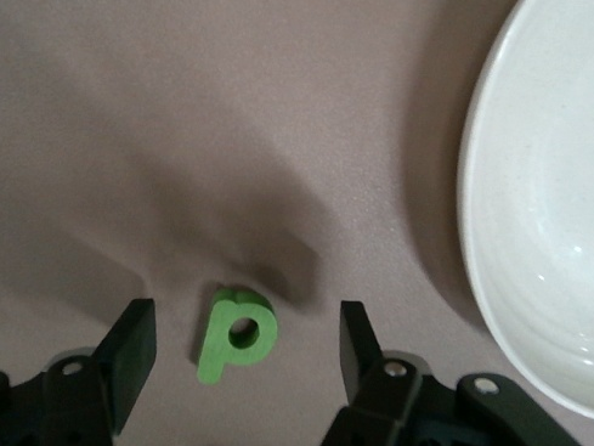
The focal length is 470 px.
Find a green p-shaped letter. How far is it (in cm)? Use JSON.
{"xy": [227, 344], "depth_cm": 15.9}
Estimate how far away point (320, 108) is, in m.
0.153
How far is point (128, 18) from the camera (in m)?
0.138
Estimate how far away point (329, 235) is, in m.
0.164
